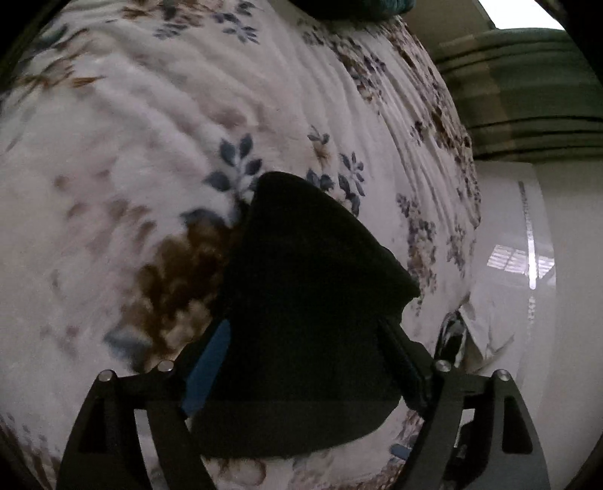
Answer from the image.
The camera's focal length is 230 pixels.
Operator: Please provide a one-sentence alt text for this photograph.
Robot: A wrist-mounted or hand-held gripper camera looks down at a dark piece of fabric lying on a floral bedspread.
Operator: Checking: how far is the surface at x=489, y=175 from the floral blanket @ x=150, y=132 (inches)?
Robot: 68.3 in
Operator: I need to know if the surface at x=489, y=175 is closer than 30 in to the camera. Return a boolean.
Robot: false
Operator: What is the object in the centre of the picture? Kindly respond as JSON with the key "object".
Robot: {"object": "dark piece of fabric"}
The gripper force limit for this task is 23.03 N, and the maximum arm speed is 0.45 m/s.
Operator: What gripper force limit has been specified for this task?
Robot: The specified gripper force limit is 23.03 N.
Operator: Which is nearer to the camera, would you say: the surface at x=240, y=207 or the floral blanket @ x=150, y=132?
Robot: the floral blanket @ x=150, y=132
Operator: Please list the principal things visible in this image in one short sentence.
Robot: The image shows a dark cloth, a floral fabric covering, a striped or checked textile, a glossy pale surface and two black gripper fingers.
